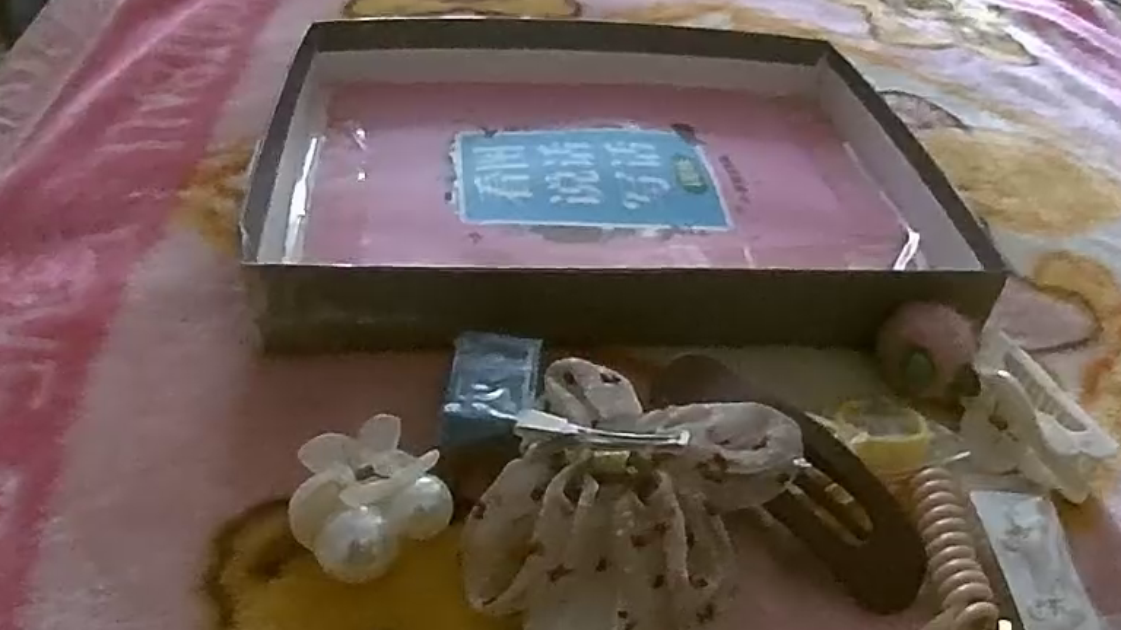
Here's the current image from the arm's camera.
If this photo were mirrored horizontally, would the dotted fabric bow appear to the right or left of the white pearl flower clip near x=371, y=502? left
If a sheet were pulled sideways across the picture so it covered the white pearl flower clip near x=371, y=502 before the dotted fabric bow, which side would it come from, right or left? left
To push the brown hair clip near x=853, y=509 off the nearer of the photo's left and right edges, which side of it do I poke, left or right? left
